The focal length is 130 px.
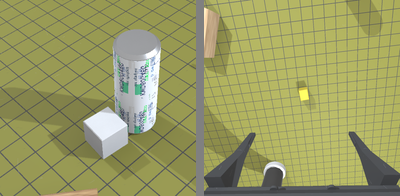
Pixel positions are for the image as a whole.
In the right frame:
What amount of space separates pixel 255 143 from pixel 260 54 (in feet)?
1.091

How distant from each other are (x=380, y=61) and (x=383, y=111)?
0.177 m

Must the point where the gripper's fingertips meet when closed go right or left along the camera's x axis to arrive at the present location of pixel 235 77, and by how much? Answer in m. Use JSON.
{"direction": "left", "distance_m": 0.221}

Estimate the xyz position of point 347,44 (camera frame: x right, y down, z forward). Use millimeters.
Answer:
(139, -163, 392)

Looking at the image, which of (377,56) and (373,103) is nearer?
(377,56)

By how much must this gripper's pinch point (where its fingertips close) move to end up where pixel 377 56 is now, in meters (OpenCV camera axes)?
(0.237, -0.170, 0.267)

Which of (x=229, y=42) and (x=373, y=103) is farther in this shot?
(x=373, y=103)

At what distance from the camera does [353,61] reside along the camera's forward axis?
40.7cm

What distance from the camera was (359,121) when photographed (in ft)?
1.550

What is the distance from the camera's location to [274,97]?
442mm

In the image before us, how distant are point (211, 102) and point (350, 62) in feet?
1.609

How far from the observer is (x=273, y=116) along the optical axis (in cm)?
46.4

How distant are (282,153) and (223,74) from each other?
0.362 metres

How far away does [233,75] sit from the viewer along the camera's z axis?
418 millimetres

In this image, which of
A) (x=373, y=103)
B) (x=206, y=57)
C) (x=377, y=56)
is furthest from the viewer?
(x=373, y=103)

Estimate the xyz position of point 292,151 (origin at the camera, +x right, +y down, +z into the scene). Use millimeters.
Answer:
(-37, 217, 513)

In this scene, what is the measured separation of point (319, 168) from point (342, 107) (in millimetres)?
286

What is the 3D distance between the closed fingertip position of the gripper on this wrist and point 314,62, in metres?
0.313

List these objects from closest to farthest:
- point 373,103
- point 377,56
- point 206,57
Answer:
point 206,57, point 377,56, point 373,103

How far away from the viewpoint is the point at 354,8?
1.190 ft

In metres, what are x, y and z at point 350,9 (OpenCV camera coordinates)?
(0.138, -0.253, 0.363)

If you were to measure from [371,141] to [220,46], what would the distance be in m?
0.629

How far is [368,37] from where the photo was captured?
15.17 inches

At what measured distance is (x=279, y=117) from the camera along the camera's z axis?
0.465 metres

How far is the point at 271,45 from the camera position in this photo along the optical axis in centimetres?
39.1
